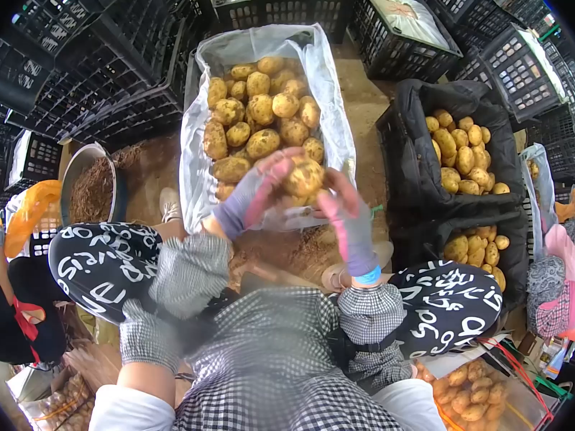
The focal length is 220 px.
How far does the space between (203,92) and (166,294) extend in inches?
17.15

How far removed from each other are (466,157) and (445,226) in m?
0.288

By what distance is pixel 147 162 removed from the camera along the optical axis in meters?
0.737

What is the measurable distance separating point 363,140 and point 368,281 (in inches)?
22.60

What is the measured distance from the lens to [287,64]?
52.7 cm

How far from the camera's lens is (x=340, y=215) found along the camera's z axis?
314 millimetres

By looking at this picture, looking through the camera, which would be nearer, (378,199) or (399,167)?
(399,167)

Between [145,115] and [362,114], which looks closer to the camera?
[145,115]

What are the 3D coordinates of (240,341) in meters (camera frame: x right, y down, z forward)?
(-0.080, 0.213, 0.325)

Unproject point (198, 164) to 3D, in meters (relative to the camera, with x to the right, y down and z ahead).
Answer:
(-0.200, -0.115, 0.465)

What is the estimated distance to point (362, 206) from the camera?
0.327 meters

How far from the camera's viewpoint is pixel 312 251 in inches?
27.58

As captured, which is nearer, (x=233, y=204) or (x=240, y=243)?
(x=233, y=204)

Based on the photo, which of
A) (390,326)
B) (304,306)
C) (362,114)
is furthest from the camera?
(362,114)

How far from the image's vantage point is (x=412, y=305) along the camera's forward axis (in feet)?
1.100

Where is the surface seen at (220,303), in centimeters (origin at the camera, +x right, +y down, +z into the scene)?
(-12.4, 16.3, 37.5)

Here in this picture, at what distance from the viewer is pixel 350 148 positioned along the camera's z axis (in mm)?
424

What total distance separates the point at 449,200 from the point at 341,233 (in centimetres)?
33.5

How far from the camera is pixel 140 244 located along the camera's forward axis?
0.378 metres

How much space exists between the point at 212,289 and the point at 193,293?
35mm

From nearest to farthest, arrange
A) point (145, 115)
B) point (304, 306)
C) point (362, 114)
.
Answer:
1. point (304, 306)
2. point (145, 115)
3. point (362, 114)

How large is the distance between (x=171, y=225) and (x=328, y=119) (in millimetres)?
506

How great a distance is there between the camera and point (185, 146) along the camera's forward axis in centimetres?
42.1
